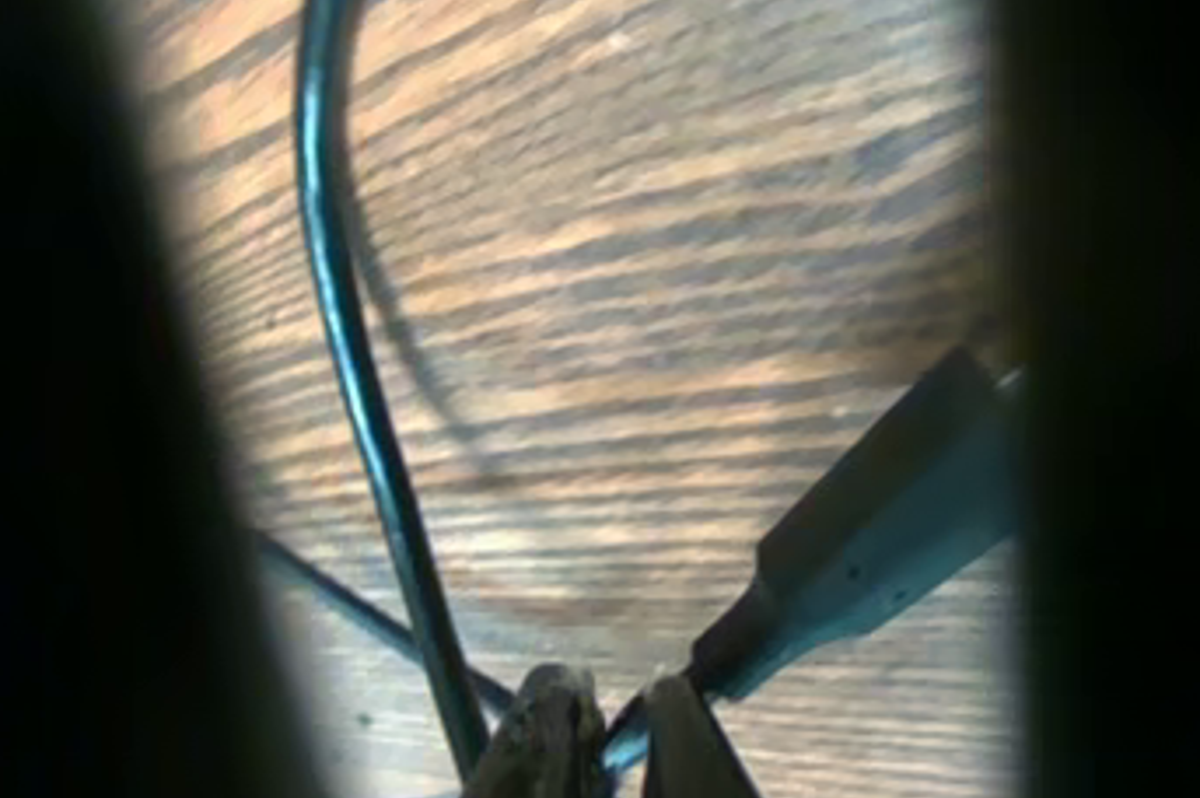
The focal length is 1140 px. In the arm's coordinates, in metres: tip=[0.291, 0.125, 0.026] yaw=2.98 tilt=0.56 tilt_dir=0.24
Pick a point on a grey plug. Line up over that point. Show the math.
Grey plug: pixel (890, 530)
Going straight down, the gripper lands at: (809, 465)
Offset right in the picture ~ 0.011 m
Offset up in the picture ~ 0.001 m
Picture right, in the arm's axes = (cos(yaw), sin(yaw)) = (cos(2.98), sin(2.98)) = (-0.987, 0.161)
Picture up, in the arm's axes = (-sin(yaw), cos(yaw)) = (-0.161, -0.987)
Move = offset right * picture right + offset up * picture up = 0.011 * (-0.987, 0.161) + 0.001 * (-0.161, -0.987) = (-0.011, 0.001) m
Target = tip + move = (0.291, 0.125) + (-0.011, 0.001) = (0.280, 0.126) m
Length of the move = sqrt((-0.011)**2 + 0.001**2) = 0.011 m
Lined up before the move (within 0.02 m)? 0.011 < 0.02, so yes
